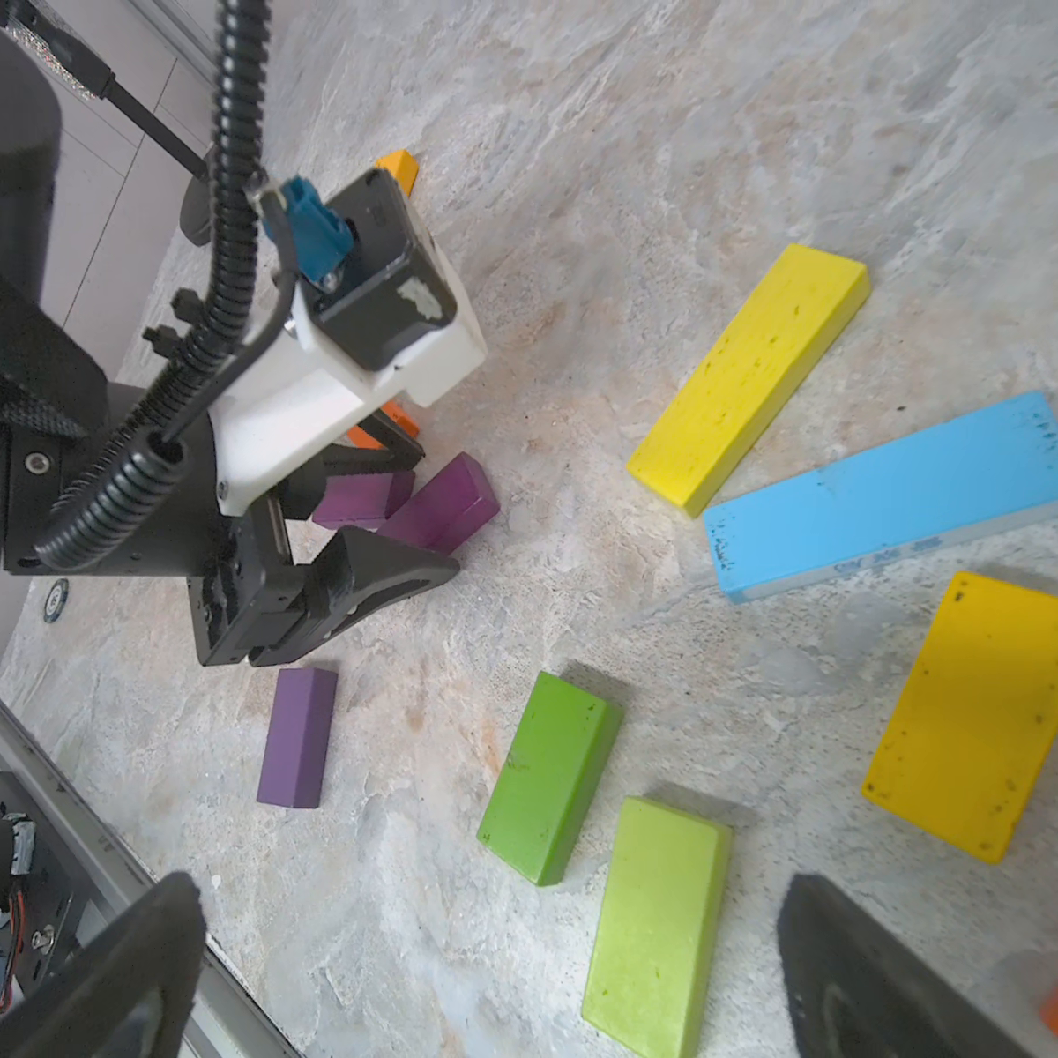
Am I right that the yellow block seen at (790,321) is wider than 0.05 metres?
nope
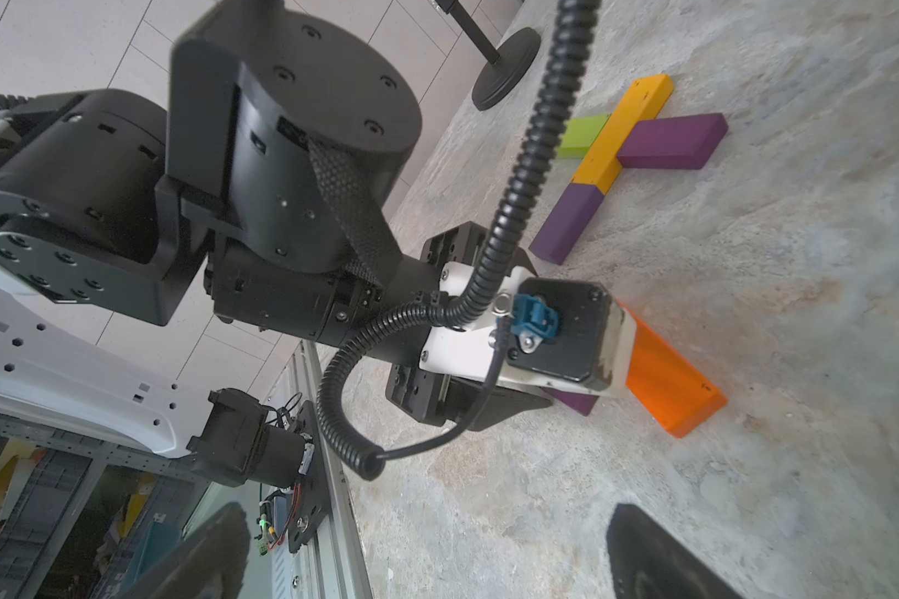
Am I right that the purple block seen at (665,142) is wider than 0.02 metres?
yep
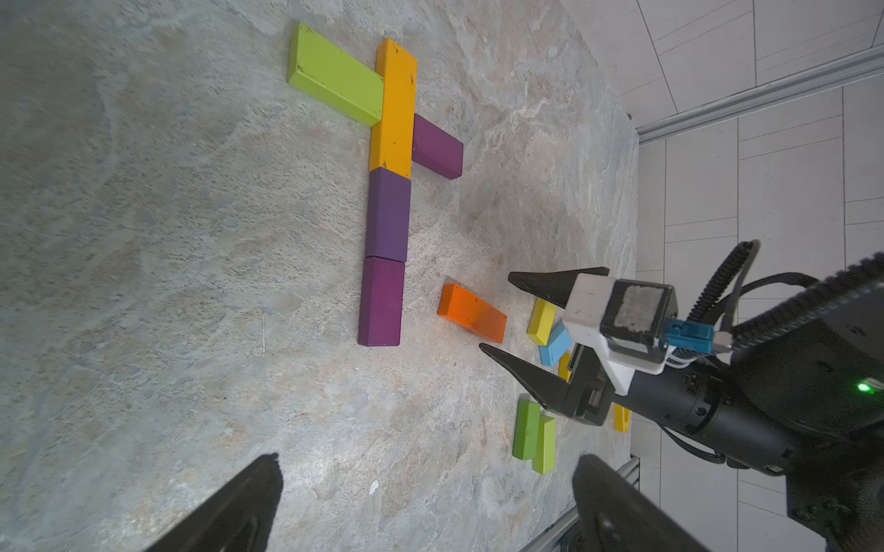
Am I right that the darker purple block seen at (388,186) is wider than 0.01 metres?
yep
